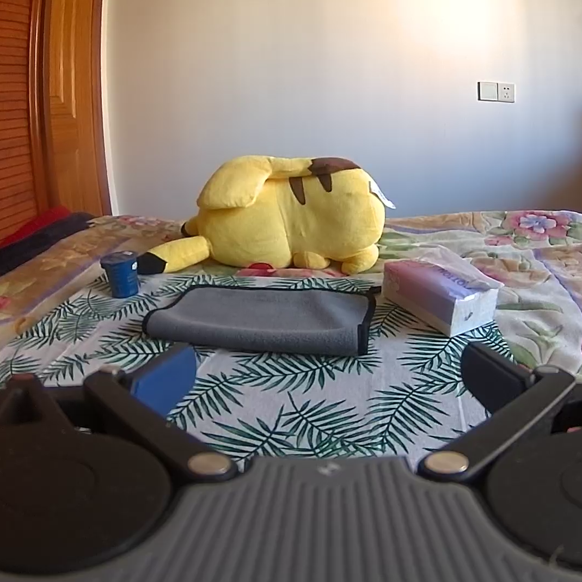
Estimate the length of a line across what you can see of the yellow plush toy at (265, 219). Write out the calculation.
True span ≈ 20.2 cm
Edges: (265, 156), (265, 263)
Span in pixels = 263 − 156 = 107 px
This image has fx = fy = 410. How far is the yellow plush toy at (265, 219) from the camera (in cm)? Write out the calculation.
Distance from the camera = focal length × true span ÷ span in pixels = 410 × 20.2 ÷ 107 = 77.4 cm
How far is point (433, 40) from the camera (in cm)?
144.6
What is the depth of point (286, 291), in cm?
57.8
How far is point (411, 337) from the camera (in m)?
0.47
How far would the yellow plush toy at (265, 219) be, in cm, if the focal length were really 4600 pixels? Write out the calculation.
Distance from the camera = focal length × true span ÷ span in pixels = 4600 × 20.2 ÷ 107 = 868.4 cm
